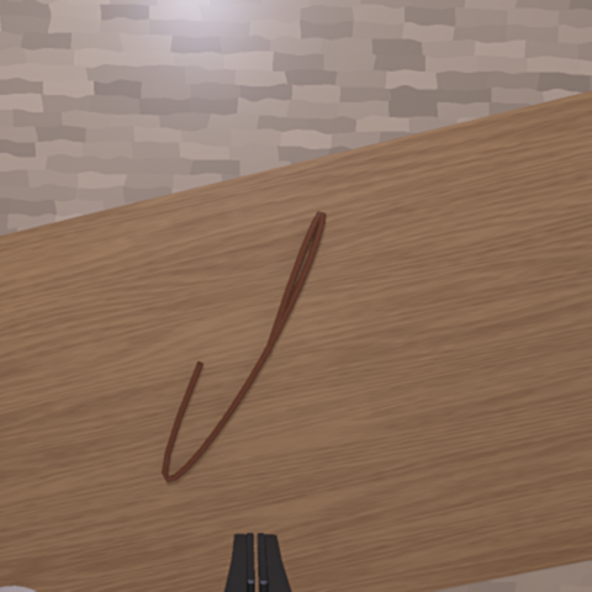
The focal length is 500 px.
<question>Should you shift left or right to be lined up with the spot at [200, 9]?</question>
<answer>Left.</answer>
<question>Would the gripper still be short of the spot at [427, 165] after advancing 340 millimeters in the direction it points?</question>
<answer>No.</answer>
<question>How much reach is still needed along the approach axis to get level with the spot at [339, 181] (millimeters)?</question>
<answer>Roughly 258 millimeters.</answer>
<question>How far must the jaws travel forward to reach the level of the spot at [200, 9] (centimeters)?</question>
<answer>Roughly 25.7 centimeters.</answer>
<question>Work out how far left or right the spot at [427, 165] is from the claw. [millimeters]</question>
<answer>Right: 140 millimeters.</answer>
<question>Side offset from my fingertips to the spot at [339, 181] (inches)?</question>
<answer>Right: 2.8 inches.</answer>
